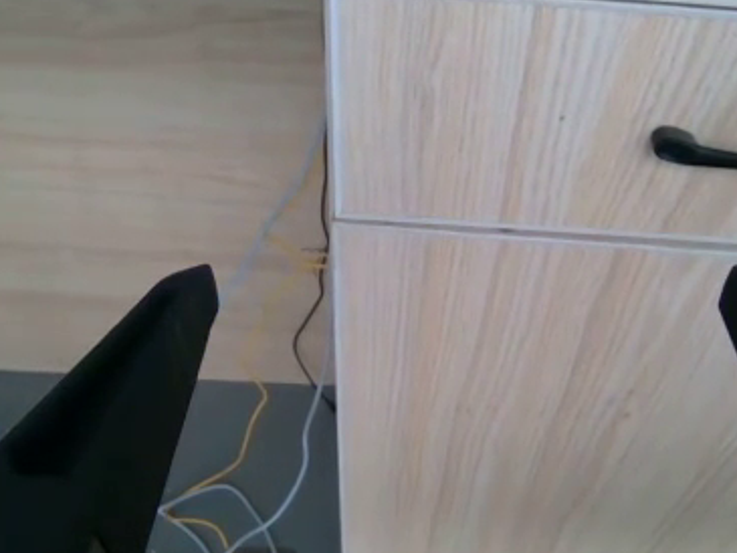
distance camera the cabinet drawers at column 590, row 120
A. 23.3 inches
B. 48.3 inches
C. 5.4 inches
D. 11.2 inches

D.

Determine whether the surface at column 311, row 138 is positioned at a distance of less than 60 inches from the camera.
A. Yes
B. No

A.

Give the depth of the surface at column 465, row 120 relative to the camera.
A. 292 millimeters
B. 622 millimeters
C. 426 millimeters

A.

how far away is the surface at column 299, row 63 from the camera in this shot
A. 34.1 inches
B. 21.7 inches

A.

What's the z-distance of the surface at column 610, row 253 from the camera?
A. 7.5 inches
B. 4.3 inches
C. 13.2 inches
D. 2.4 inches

C.

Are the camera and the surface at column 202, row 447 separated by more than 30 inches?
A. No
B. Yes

B.

